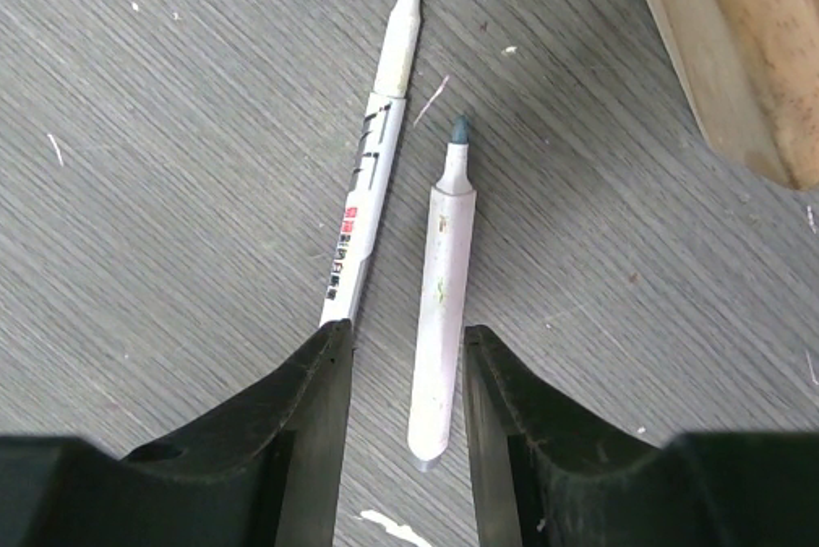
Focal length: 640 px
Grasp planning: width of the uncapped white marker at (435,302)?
1.2 centimeters

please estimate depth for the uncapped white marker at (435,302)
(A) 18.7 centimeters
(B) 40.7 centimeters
A

